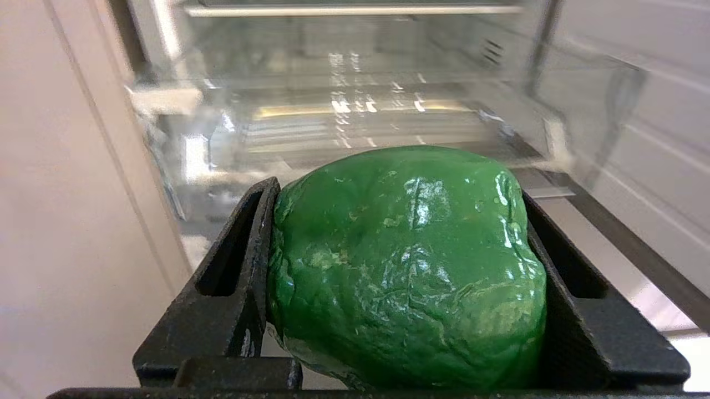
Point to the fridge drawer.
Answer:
[355,118]

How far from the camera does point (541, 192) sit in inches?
14.09

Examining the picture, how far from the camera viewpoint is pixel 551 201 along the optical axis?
351 millimetres
